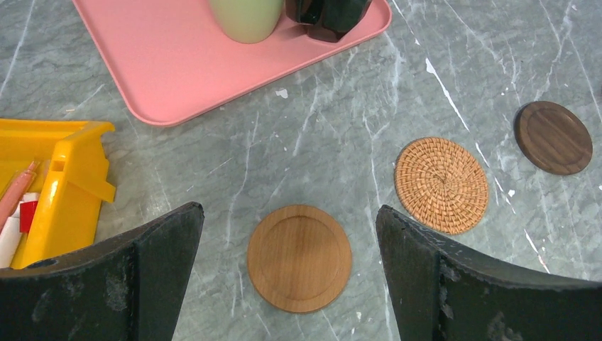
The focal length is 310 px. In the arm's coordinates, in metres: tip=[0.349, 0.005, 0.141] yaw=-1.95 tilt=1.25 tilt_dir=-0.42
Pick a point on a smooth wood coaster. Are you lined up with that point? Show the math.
Smooth wood coaster: pixel (299, 249)
Where the gripper would land, going straight down: (277, 243)
Error right in the image ≈ 0.020 m
Error up in the image ≈ -0.004 m
Image right, in the arm's axes = (cos(yaw), sin(yaw)) = (cos(-1.95), sin(-1.95)) = (-0.370, -0.929)
Image up, in the arm's axes = (-sin(yaw), cos(yaw)) = (0.929, -0.370)
Move = error right × image right + error up × image up = 0.020 × (-0.370, -0.929) + (-0.004) × (0.929, -0.370) = (-0.011, -0.017) m
Goal = tip + move = (0.349, 0.005) + (-0.011, -0.017) = (0.338, -0.012) m
Distance to move = √((-0.011)² + (-0.017)²) = 0.02025 m
Lined up (within 0.02 m)? 0.02025 ≥ 0.02, so no
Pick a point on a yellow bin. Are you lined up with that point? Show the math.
Yellow bin: pixel (63, 143)
Where the gripper would land, going straight down: (277, 243)
Error right in the image ≈ -0.142 m
Error up in the image ≈ 0.049 m
Image right, in the arm's axes = (cos(yaw), sin(yaw)) = (cos(-1.95), sin(-1.95)) = (-0.370, -0.929)
Image up, in the arm's axes = (-sin(yaw), cos(yaw)) = (0.929, -0.370)
Move = error right × image right + error up × image up = -0.142 × (-0.370, -0.929) + 0.049 × (0.929, -0.370) = (0.098, 0.114) m
Goal = tip + move = (0.349, 0.005) + (0.098, 0.114) = (0.447, 0.119) m
Distance to move = √(0.098² + 0.114²) = 0.150 m
Lined up (within 0.02 m)? 0.150 ≥ 0.02, so no
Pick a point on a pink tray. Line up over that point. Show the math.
Pink tray: pixel (182, 70)
Where the gripper would land, going straight down: (277, 243)
Error right in the image ≈ -0.100 m
Error up in the image ≈ 0.168 m
Image right, in the arm's axes = (cos(yaw), sin(yaw)) = (cos(-1.95), sin(-1.95)) = (-0.370, -0.929)
Image up, in the arm's axes = (-sin(yaw), cos(yaw)) = (0.929, -0.370)
Move = error right × image right + error up × image up = -0.100 × (-0.370, -0.929) + 0.168 × (0.929, -0.370) = (0.193, 0.031) m
Goal = tip + move = (0.349, 0.005) + (0.193, 0.031) = (0.542, 0.036) m
Distance to move = √(0.193² + 0.031²) = 0.195 m
Lined up already (within 0.02 m)? 0.195 ≥ 0.02, so no
